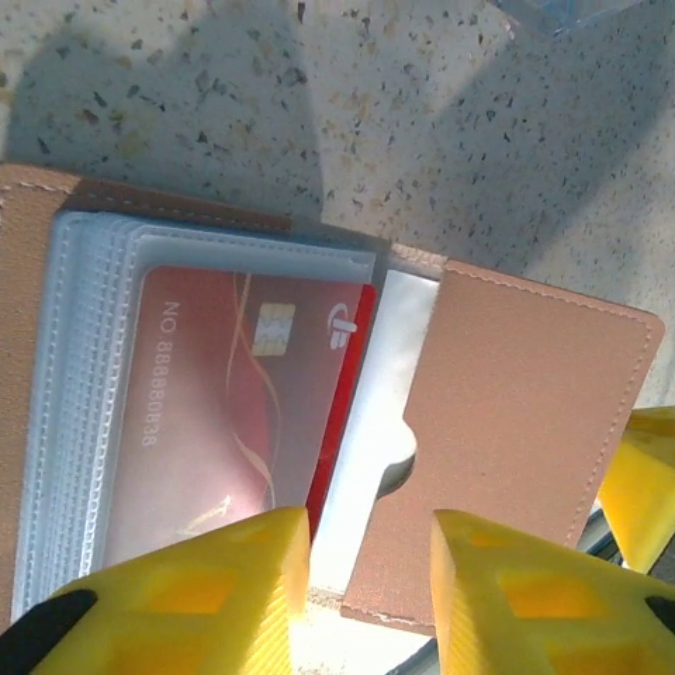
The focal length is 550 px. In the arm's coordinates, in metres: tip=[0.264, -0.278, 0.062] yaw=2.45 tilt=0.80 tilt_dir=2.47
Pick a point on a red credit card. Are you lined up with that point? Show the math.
Red credit card: pixel (238, 352)
Going straight down, the gripper lands at: (260, 454)
Gap right in the picture ≈ -0.002 m
Gap up in the picture ≈ 0.026 m
Picture right, in the arm's axes = (cos(yaw), sin(yaw)) = (cos(2.45), sin(2.45)) = (-0.770, 0.638)
Picture up, in the arm's axes = (-sin(yaw), cos(yaw)) = (-0.638, -0.770)
Move = gap right × picture right + gap up × picture up = -0.002 × (-0.770, 0.638) + 0.026 × (-0.638, -0.770) = (-0.015, -0.021) m
Goal = tip + move = (0.264, -0.278) + (-0.015, -0.021) = (0.249, -0.299) m
Distance to move = √((-0.015)² + (-0.021)²) = 0.026 m
Lined up (within 0.02 m)? 0.026 ≥ 0.02, so no
